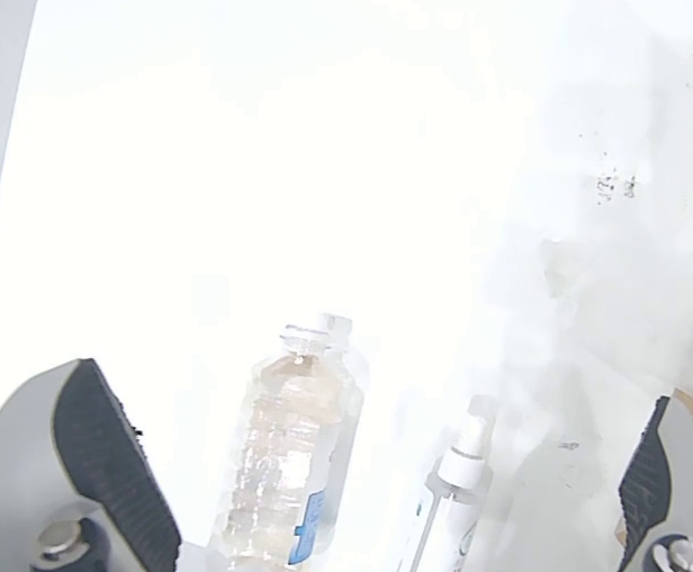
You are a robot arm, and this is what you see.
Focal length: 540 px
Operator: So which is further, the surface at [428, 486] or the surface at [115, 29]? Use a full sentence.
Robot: From the camera's viewpoint, the farther of the surface at [428, 486] and the surface at [115, 29] is the surface at [115, 29].
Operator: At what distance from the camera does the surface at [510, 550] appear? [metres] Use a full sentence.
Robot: Along the camera's viewing axis, the surface at [510, 550] is 0.336 metres out.
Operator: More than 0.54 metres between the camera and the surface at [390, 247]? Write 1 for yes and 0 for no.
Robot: 0
